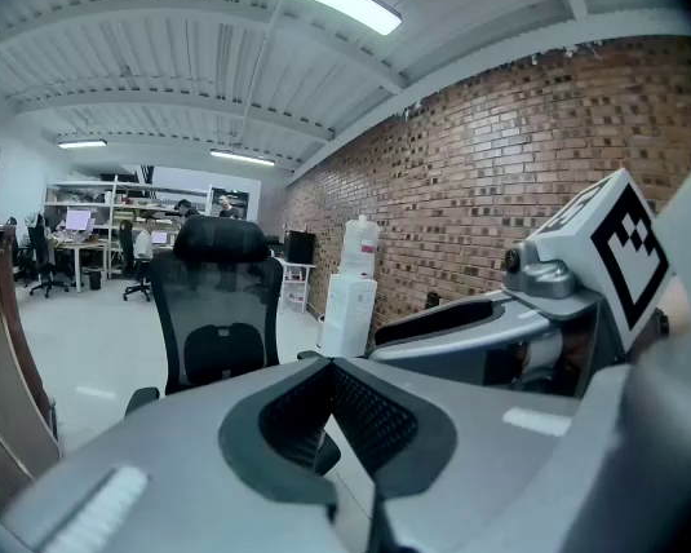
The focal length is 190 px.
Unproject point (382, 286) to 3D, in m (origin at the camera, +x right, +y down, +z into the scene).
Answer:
(0.408, 0.106, 2.124)

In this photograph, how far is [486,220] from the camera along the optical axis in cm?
130.1

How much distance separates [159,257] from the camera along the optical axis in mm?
505

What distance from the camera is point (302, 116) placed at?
253.5 centimetres

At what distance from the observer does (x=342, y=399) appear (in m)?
0.10

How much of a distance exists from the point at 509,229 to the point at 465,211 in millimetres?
382

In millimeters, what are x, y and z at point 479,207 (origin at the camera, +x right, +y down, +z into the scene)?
(1061, -524, 1335)

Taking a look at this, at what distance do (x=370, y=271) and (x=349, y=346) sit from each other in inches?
32.03

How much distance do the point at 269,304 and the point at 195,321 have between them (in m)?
0.31

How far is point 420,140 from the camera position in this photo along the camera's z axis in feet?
5.67

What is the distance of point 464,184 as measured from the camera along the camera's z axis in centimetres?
141.8

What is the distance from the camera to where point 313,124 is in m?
2.77

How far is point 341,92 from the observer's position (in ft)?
6.44

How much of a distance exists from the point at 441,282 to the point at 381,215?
3.353 ft

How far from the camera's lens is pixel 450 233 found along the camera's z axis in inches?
61.09

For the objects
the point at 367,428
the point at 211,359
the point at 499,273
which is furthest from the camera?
the point at 499,273

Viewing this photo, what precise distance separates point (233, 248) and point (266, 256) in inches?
5.98

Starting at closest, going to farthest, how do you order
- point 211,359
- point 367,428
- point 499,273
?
point 367,428 < point 211,359 < point 499,273

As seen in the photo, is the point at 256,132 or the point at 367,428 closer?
the point at 367,428

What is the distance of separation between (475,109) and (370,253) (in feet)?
5.62

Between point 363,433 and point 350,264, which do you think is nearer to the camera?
point 363,433

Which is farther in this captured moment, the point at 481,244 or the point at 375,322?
the point at 375,322

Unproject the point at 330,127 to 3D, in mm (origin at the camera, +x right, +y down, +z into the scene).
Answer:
(-230, -2596, 2866)
